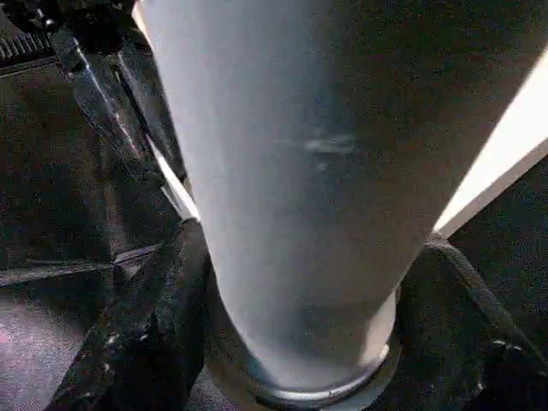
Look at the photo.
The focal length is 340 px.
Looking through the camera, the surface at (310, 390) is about 9 cm away.
